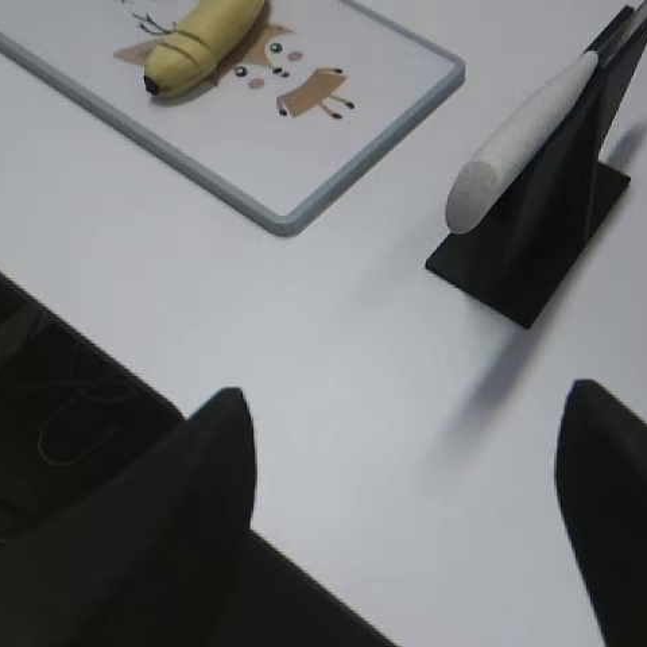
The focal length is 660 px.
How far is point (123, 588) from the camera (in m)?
0.067
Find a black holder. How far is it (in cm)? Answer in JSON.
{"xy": [512, 262], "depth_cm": 40.6}
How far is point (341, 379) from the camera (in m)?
0.373
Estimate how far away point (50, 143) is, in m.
0.447
